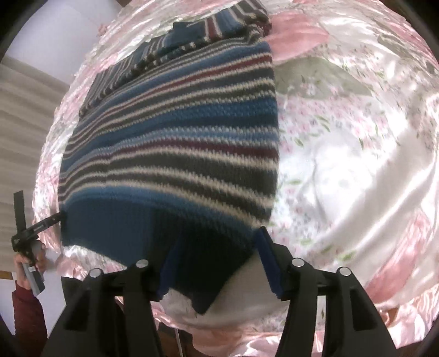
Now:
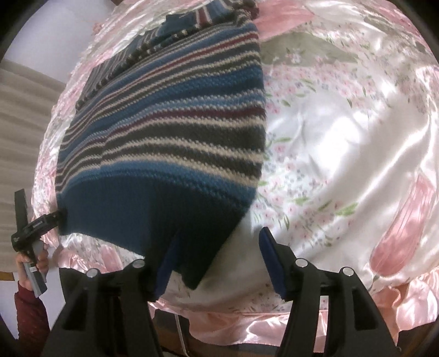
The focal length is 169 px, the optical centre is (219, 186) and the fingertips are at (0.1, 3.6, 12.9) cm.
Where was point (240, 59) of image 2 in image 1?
[254, 87]
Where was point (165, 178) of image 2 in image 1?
[175, 210]
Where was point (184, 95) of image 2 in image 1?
[194, 122]
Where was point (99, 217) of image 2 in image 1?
[105, 236]
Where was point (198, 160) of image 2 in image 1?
[209, 197]
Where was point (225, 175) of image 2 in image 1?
[235, 214]
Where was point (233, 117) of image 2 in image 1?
[245, 154]
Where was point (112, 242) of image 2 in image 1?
[119, 261]
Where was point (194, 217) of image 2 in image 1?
[204, 251]
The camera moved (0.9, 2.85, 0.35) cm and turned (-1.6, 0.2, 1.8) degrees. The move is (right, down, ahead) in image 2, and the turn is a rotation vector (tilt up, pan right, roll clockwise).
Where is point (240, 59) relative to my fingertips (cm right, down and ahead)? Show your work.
Same point in image 1: (254, 87)
Lens distortion: too large to triangulate
Depth by eye ≈ 14.0 cm
Right of the camera ≈ 2.3 cm
Down from the camera ≈ -13.4 cm
From the fingertips = (right, down, depth) − fingertips = (2.3, -13.4, 14.0) − (0.1, 3.6, 12.9) = (2.2, -17.0, 1.1) cm
Is that point where the fingertips would close? no
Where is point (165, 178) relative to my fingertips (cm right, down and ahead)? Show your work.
Same point in image 1: (175, 210)
Lens distortion: small
Corrected for the turn = (175, 210) rotated by (1.6, -0.2, -1.8) degrees = (175, 207)
Parallax in y = 207 − 178 = 29 px
Pixels from centre = 207 − 186 = 21 px
Depth = (focal length × move down − pixels from centre × move ahead) / parallax = (169 × 2.85 − 21 × 0.35) / 29 = (481.65 − 7.35) / 29 = 474.3 / 29 = 16.4 cm
Right of the camera ≈ -5.4 cm
Down from the camera ≈ -0.9 cm
From the fingertips = (right, down, depth) − fingertips = (-5.4, -0.9, 16.4) − (0.1, 3.6, 12.9) = (-5.5, -4.5, 3.5) cm
Is that point where the fingertips would close? no
